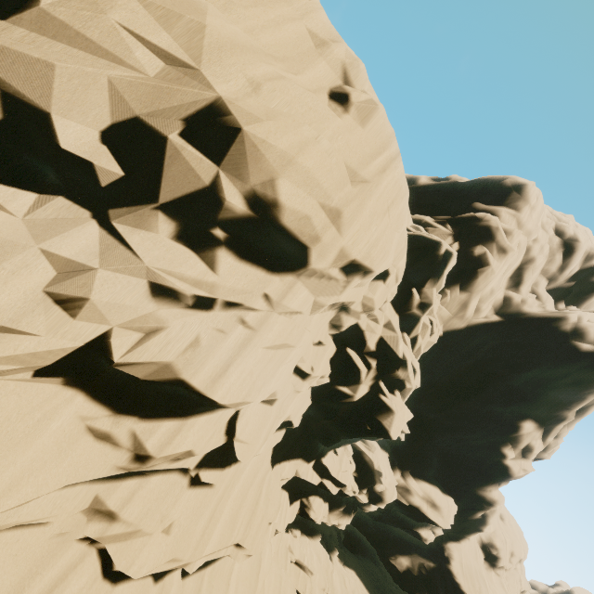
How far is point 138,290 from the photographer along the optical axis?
17.1ft

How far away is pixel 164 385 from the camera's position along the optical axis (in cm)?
627

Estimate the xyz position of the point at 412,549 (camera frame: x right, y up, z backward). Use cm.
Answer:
(1178, -2579, -3028)

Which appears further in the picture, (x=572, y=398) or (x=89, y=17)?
(x=572, y=398)

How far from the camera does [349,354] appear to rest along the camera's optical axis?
13.0 m

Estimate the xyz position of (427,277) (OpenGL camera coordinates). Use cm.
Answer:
(681, 99, -1552)

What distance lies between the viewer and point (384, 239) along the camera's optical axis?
818 cm

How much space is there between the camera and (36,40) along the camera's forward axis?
4.00 metres

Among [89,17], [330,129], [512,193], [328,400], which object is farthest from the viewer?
[512,193]

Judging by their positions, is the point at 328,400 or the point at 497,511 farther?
the point at 497,511

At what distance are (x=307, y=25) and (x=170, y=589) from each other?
1684 centimetres

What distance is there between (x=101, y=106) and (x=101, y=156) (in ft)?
2.39

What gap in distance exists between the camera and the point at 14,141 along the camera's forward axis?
427 cm

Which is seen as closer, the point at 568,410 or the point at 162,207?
the point at 162,207

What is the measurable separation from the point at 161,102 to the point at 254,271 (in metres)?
3.25

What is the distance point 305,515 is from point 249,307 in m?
17.8

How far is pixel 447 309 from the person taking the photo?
2164 cm

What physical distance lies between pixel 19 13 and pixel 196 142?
247 centimetres

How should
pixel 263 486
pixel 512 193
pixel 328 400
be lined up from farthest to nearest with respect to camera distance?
pixel 512 193 > pixel 328 400 > pixel 263 486

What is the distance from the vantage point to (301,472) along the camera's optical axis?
15672 millimetres

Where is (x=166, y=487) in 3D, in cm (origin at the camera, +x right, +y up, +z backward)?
(-343, -502, -782)

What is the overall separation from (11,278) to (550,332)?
31.0 m

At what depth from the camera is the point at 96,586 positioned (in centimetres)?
689
